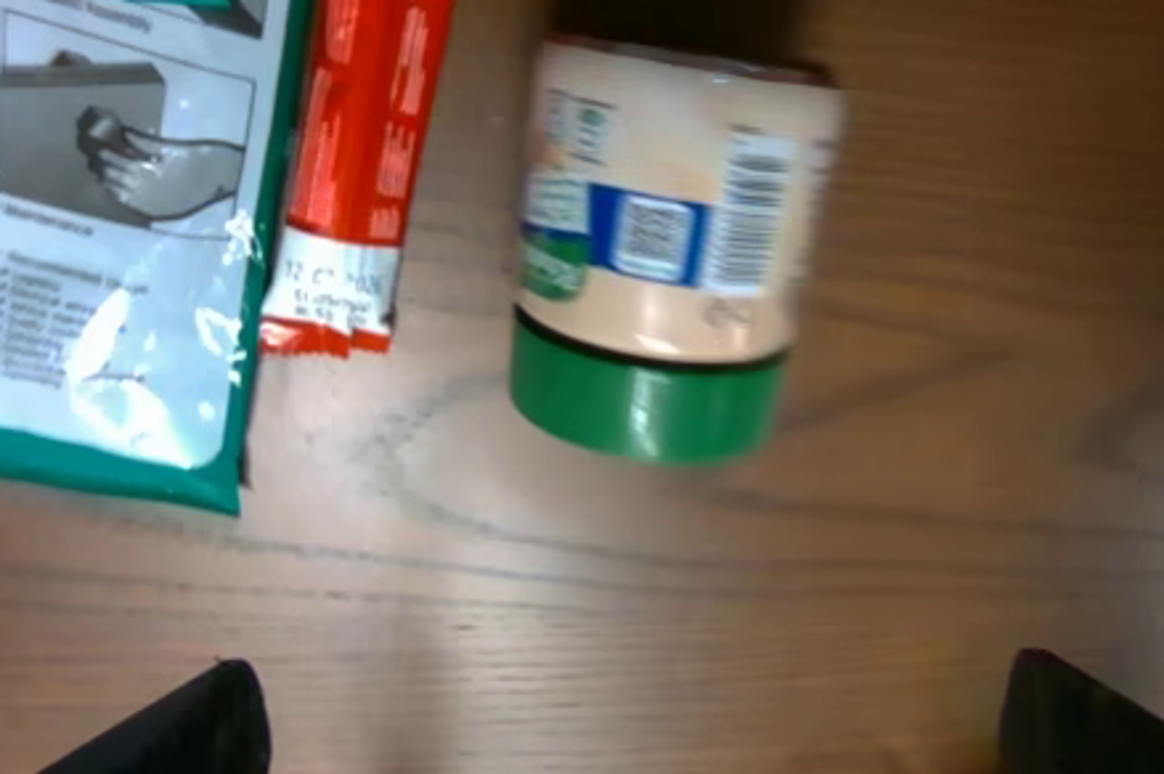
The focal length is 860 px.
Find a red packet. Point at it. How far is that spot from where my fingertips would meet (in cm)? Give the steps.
Where the fingertips would meet: pixel (618, 736), depth: about 9.5 cm
Red packet: pixel (324, 255), depth: about 21.1 cm
Forward = object depth - fingertip depth = 21.1 - 9.5 = 11.6 cm
Right of the fingertips: about -7.2 cm
Down from the fingertips: about -7.5 cm
Straight-line distance = sqrt(forward^2 + right^2 + down^2) = sqrt(11.6^2 + (-7.2)^2 + (-7.5)^2) = 15.6 cm
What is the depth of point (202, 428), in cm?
22.6
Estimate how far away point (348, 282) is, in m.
0.216
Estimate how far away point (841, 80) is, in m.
0.225
